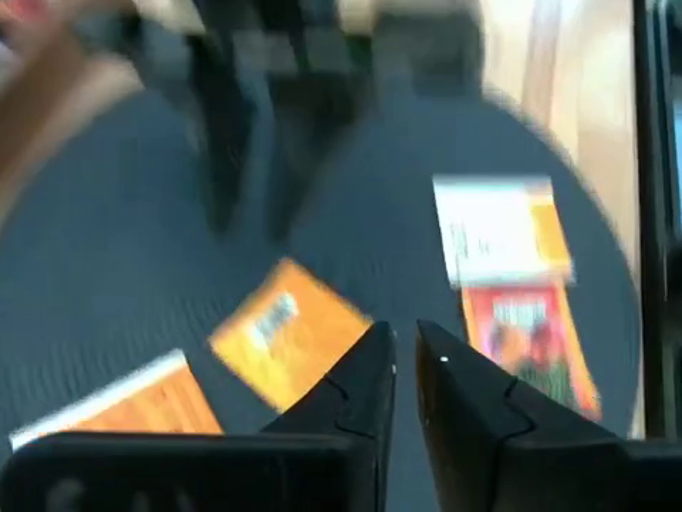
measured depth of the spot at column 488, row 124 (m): 0.343
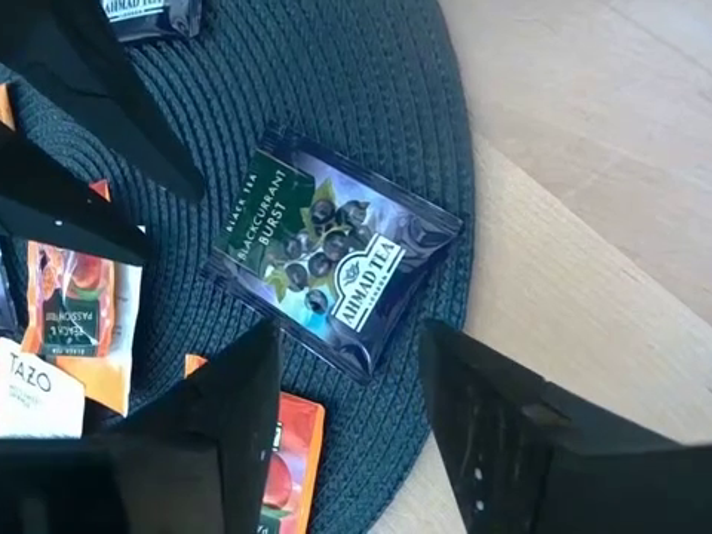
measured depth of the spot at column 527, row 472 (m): 0.070
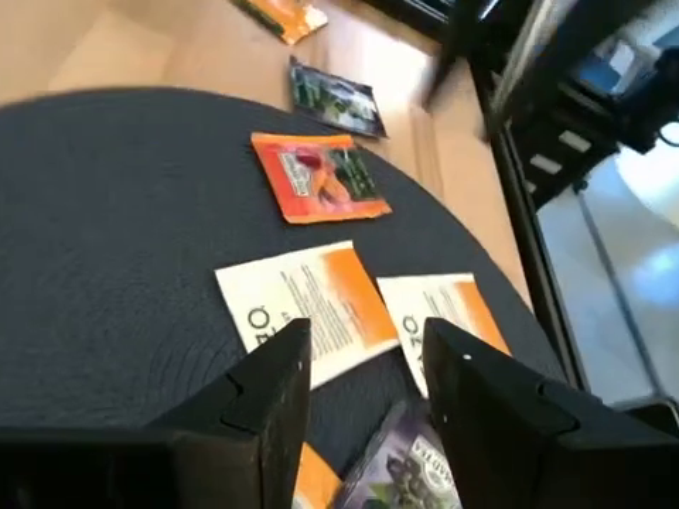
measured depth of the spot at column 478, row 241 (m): 0.344
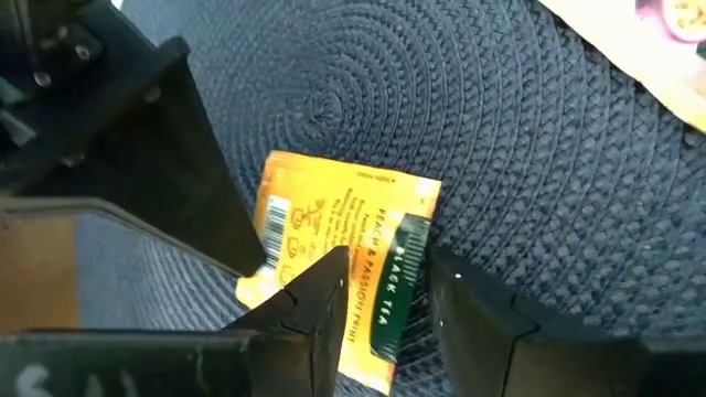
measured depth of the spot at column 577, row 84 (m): 0.102
